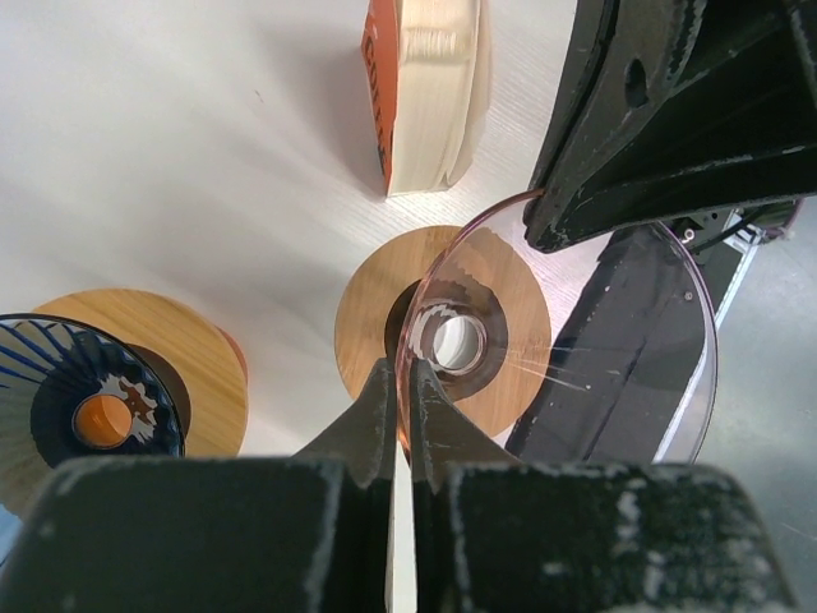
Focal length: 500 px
side offset from the fingertips to the disc at (151, 322): Left 12.4 cm
the disc at (151, 322) along-axis offset from the fingertips: 6.7 cm
